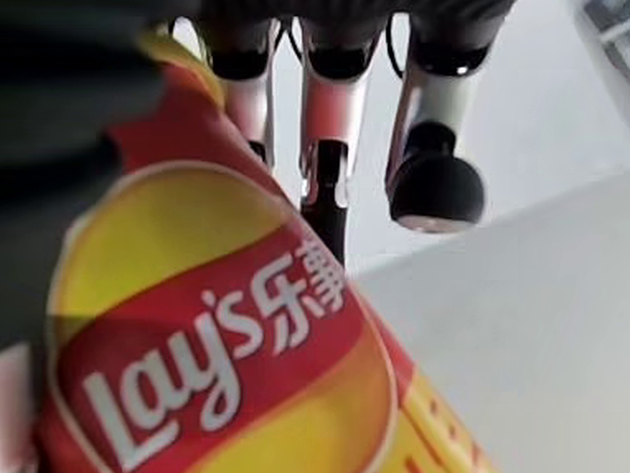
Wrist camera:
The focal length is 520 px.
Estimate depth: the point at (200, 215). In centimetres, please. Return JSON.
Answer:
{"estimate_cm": 7.7}
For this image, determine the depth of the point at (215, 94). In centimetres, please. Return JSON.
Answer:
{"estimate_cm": 10.0}
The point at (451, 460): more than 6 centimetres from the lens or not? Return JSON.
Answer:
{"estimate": true}
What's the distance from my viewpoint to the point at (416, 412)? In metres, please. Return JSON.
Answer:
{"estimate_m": 0.079}
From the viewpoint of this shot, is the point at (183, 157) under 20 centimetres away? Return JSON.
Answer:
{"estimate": true}
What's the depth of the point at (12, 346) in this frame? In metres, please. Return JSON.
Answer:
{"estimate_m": 0.059}
